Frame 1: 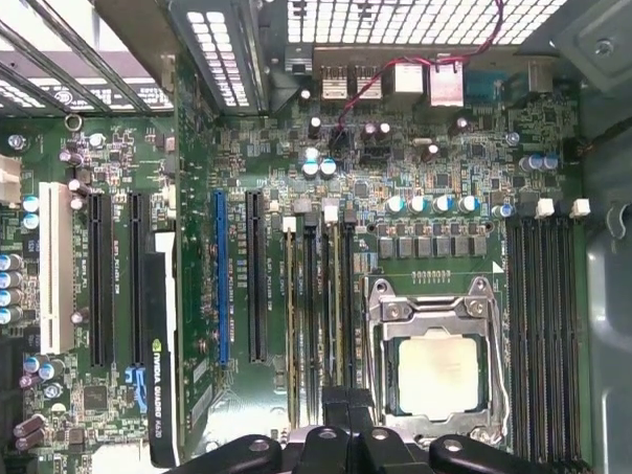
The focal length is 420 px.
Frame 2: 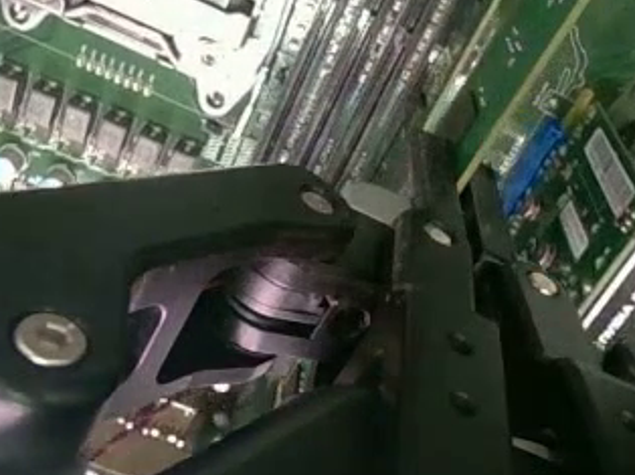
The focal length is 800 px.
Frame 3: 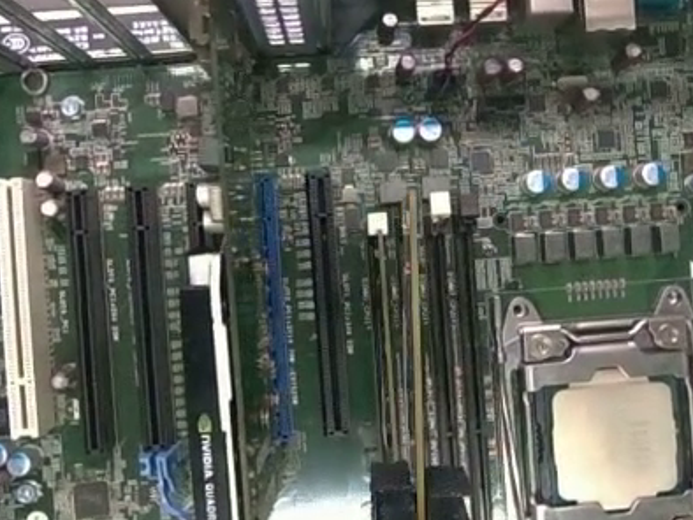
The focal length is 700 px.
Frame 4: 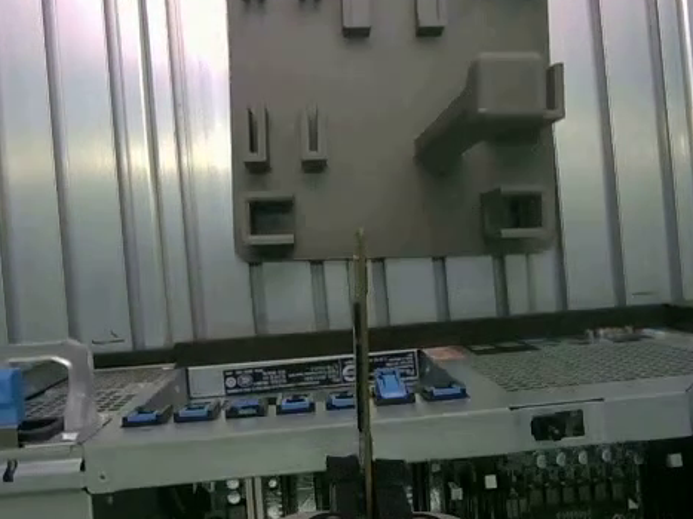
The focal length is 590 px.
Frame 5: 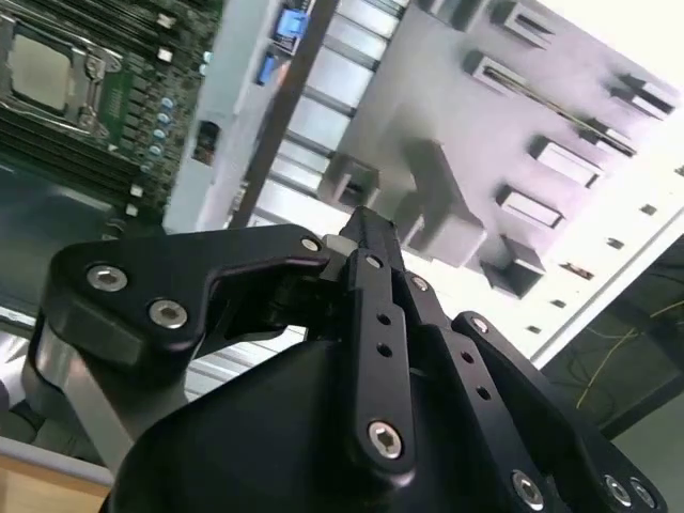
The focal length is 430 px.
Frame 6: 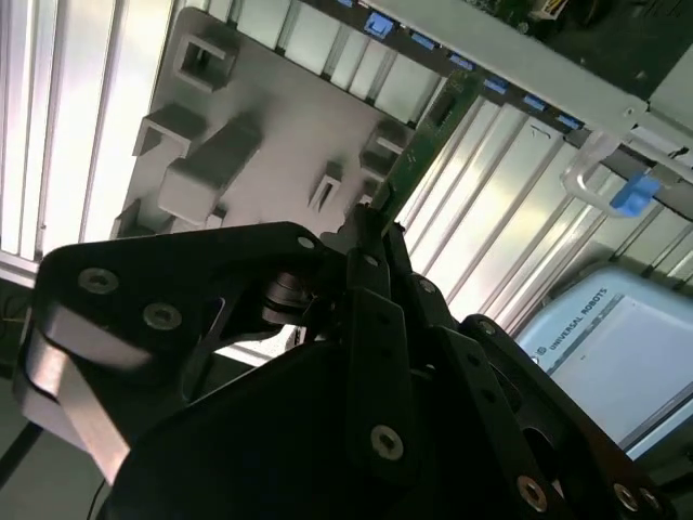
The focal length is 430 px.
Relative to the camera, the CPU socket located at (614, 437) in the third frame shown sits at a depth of 24.2 centimetres.
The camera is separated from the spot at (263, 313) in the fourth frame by 37.7 centimetres.
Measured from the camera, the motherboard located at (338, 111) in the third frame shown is 24.5 centimetres away.
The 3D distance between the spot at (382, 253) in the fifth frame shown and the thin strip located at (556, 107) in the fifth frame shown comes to 26.1 centimetres.
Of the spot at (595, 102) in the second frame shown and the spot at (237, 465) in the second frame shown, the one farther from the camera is the spot at (595, 102) in the second frame shown.
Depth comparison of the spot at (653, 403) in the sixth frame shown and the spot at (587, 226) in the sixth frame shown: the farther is the spot at (653, 403) in the sixth frame shown.
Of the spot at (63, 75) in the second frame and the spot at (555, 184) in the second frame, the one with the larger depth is the spot at (63, 75) in the second frame.
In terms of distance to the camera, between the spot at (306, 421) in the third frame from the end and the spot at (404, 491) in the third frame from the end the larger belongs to the spot at (306, 421) in the third frame from the end.
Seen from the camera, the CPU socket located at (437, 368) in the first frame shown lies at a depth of 22.0 centimetres.
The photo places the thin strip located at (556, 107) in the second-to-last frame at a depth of 32.0 centimetres.
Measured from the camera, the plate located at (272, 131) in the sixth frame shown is 35.2 centimetres away.
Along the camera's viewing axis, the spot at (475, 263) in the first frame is 23.0 centimetres out.
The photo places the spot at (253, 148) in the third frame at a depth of 21.7 centimetres.
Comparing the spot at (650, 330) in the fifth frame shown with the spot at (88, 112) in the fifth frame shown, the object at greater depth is the spot at (650, 330) in the fifth frame shown.
